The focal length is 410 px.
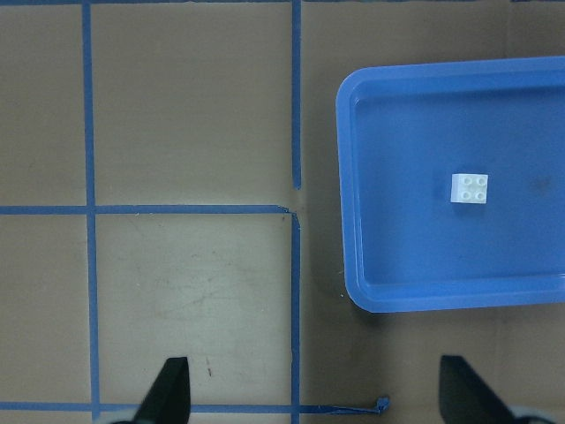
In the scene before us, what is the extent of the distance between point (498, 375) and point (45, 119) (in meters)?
0.612

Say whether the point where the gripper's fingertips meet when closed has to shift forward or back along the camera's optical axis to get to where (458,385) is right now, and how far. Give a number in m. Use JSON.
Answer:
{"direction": "back", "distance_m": 0.031}

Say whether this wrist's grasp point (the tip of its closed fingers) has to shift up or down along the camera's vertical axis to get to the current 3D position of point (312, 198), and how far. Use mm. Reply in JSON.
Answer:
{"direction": "up", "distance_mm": 75}

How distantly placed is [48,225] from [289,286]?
294 mm

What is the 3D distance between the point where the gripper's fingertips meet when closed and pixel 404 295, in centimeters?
32.5

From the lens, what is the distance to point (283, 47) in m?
0.467

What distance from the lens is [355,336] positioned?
1.589 ft

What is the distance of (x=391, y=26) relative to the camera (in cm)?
46.3

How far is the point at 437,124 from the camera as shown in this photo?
1.531 ft

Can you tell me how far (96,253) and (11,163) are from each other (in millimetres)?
146

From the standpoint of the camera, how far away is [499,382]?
48.4 centimetres

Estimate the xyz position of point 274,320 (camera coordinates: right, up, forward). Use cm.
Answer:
(-1.2, -12.6, 48.5)

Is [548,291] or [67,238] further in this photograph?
[67,238]

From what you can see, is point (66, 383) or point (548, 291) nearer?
point (548, 291)

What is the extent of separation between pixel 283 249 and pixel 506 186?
26.6 centimetres

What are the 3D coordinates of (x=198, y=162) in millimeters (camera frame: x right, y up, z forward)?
(-101, 60, 477)

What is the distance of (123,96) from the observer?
0.474 m

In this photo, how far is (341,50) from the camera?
0.466 m

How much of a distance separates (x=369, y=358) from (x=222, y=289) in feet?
0.629

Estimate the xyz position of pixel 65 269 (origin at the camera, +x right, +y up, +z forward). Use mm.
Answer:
(-261, -67, 487)

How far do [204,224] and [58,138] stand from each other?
0.198m

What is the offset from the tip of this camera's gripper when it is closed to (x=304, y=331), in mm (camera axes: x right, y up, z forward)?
(10, -82, 325)

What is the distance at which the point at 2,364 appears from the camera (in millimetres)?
494

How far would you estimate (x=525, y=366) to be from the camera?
0.482 m
